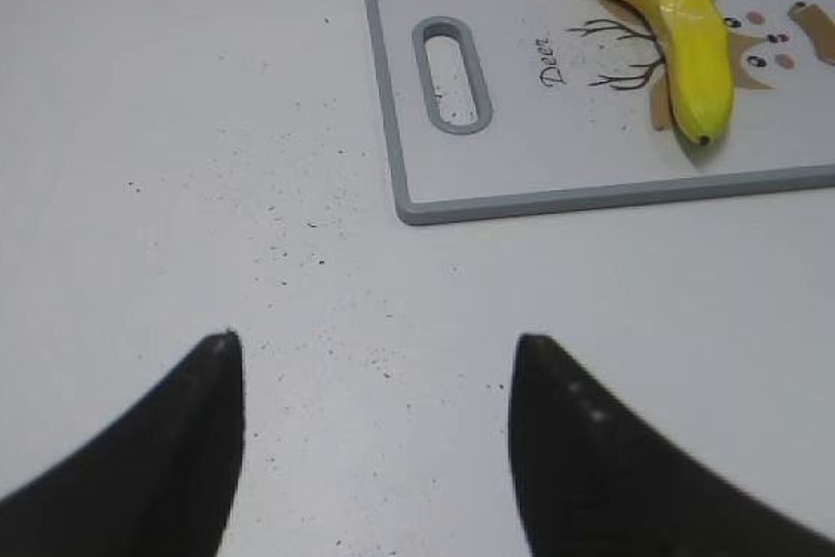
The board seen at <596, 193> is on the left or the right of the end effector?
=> right
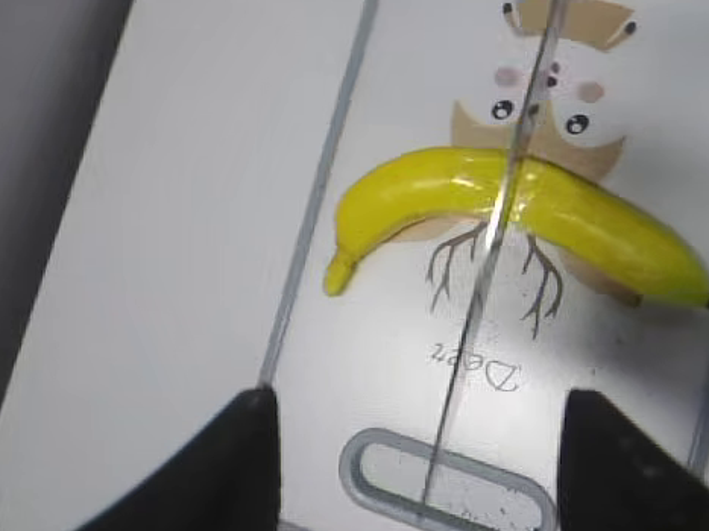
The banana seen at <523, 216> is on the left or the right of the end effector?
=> right
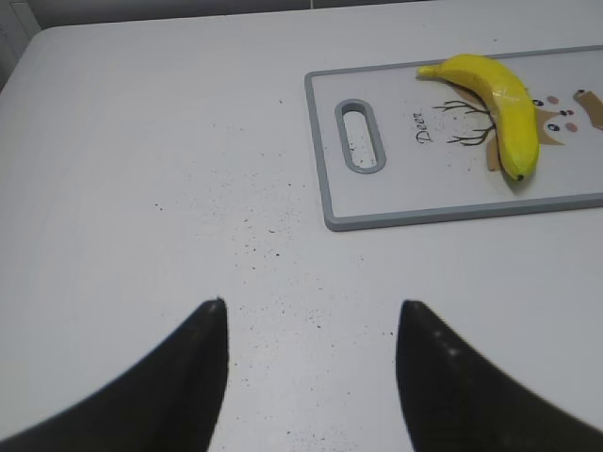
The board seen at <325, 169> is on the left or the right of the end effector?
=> right
